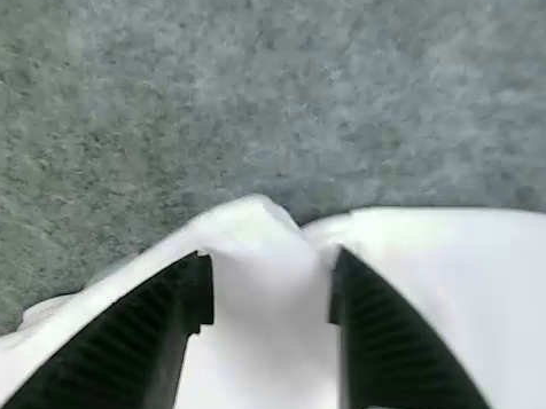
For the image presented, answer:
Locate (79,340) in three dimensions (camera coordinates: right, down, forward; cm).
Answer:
(-3.7, 2.6, 9.9)

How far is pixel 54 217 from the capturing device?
0.528 ft

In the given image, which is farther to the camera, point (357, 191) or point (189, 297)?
point (357, 191)

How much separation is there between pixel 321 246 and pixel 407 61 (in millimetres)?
52

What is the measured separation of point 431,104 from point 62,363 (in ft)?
0.33

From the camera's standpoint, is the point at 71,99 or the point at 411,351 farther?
the point at 71,99

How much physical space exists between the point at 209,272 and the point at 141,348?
0.04m

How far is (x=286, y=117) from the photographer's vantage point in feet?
0.45

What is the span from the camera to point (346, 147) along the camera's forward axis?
140mm

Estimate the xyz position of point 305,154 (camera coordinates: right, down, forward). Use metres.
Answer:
(0.009, -0.014, 0.142)

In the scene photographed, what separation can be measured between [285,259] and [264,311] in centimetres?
1.9

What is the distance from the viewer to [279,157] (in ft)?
0.47

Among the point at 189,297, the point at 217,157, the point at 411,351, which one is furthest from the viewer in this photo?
the point at 217,157

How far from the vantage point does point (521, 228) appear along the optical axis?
144 mm

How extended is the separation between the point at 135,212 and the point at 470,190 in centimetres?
9.6

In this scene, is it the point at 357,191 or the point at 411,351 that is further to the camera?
the point at 357,191

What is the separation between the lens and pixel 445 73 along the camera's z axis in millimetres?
127

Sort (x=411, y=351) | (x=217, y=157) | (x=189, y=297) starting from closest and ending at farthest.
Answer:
(x=411, y=351) < (x=189, y=297) < (x=217, y=157)

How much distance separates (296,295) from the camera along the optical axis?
14.8 centimetres

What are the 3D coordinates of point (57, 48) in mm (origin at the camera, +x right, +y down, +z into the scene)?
(-55, -40, 131)

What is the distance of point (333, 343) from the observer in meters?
0.16

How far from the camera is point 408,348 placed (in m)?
0.10
